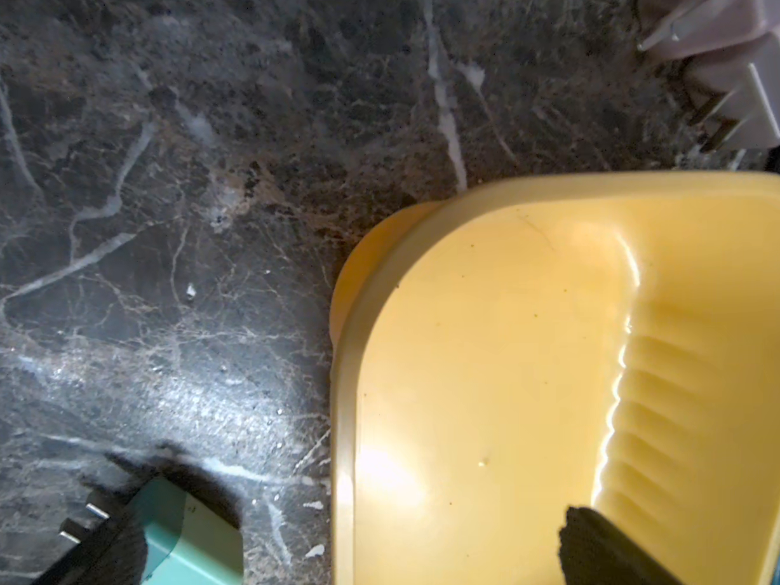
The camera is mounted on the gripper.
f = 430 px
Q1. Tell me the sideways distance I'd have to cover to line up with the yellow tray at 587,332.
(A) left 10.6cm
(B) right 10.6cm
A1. (B)

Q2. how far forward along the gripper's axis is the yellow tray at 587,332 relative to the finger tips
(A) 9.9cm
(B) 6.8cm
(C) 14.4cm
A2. (A)

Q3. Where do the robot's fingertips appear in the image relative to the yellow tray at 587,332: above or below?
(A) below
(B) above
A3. (A)

